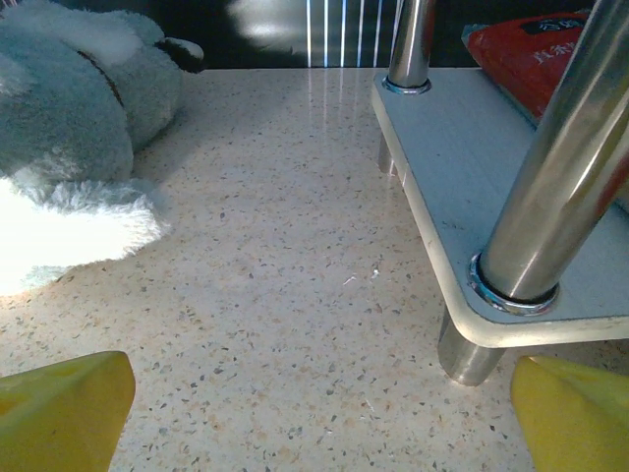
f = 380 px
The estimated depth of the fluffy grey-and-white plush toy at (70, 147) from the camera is 179 mm.
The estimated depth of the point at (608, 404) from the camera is 66 mm.
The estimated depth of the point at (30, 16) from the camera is 259 mm.
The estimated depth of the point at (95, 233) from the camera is 169 mm.
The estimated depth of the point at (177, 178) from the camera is 285 mm.
